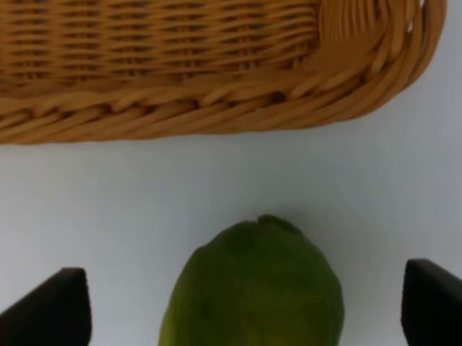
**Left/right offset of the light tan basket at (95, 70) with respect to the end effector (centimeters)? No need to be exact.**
7 centimeters to the left

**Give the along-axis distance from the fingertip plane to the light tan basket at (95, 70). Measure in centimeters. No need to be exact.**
11 centimeters

